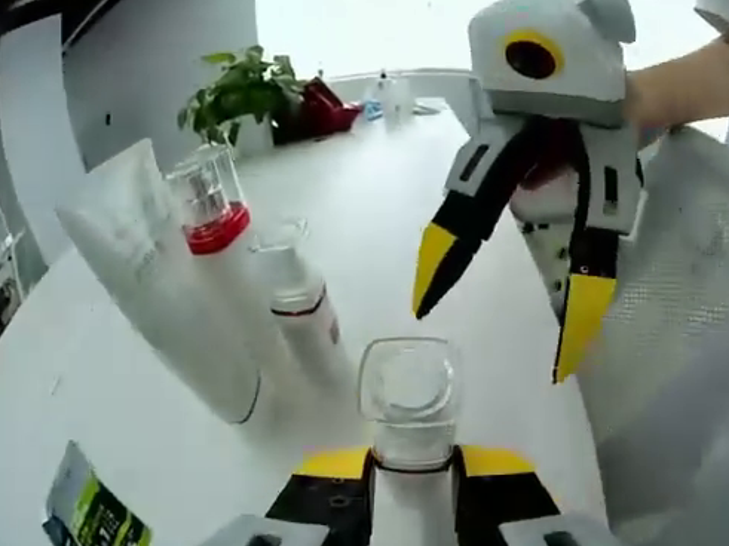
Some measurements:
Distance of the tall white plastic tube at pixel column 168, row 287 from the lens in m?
0.121
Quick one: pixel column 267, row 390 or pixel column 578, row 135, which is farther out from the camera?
pixel column 267, row 390
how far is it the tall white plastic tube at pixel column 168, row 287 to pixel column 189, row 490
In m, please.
0.152
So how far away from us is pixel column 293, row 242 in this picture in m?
0.152
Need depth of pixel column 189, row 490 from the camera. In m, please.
0.156
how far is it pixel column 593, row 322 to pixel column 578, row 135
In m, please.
0.096
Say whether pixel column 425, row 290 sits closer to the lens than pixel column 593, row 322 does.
No
